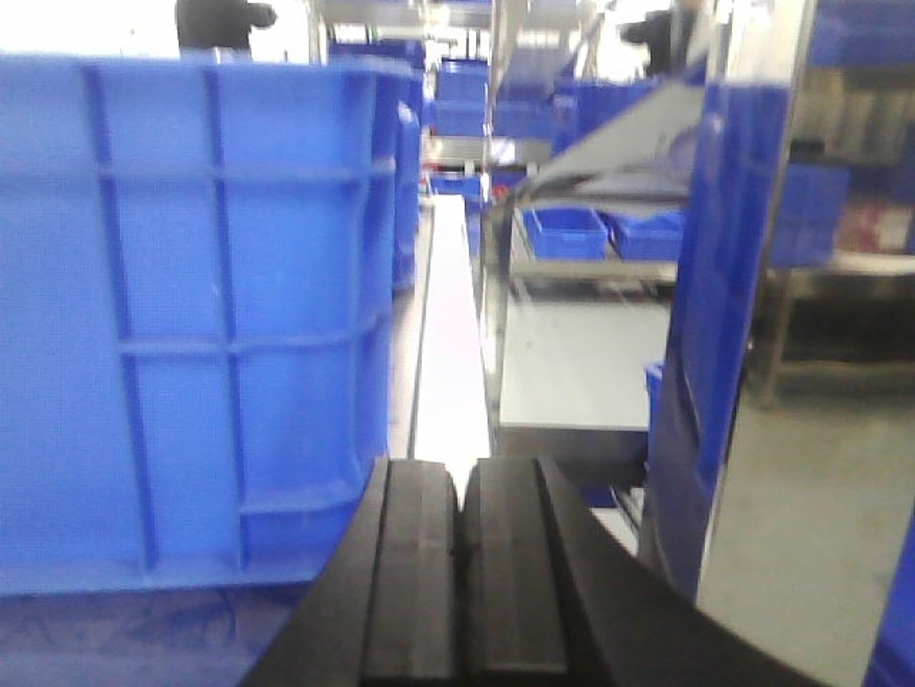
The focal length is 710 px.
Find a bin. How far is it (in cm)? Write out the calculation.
Pixel: (202, 317)
Opposite edges: (209, 59), (209, 586)
Size in pixels = 586 - 59 = 527 px
Physical size ~ 15.4 cm
Distance = focal length * physical size / size in pixels = 710 * 15.4 / 527 = 20.7 cm
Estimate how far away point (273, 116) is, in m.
0.189
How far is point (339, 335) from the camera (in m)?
0.211
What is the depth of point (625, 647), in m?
0.066
